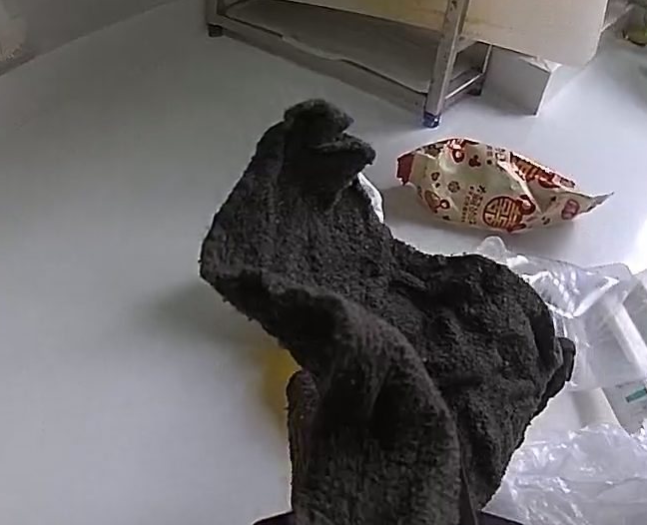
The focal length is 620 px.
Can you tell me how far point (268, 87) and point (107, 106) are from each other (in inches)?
4.53

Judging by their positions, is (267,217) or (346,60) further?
(346,60)

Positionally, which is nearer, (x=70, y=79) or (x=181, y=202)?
(x=181, y=202)

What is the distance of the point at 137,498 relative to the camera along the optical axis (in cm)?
21.1

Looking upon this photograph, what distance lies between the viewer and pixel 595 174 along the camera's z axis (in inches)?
15.46

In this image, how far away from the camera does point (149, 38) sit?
443 mm

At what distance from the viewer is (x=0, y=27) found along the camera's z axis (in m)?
0.325

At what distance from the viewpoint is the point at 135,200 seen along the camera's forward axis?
13.01 inches

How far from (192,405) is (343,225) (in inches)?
5.65

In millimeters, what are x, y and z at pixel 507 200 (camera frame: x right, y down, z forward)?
(100, -35, 323)

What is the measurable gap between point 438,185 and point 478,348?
21.3 cm

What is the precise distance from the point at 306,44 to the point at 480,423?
1.239 feet

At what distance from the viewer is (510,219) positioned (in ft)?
1.070

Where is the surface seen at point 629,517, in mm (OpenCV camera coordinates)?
(98, 82, 168)

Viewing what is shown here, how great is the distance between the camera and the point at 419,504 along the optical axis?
0.270ft

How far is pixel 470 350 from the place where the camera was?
12.3 cm

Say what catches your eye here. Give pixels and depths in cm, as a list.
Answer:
- dark rag (380, 406): 9.4 cm

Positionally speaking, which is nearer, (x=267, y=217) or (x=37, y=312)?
(x=267, y=217)
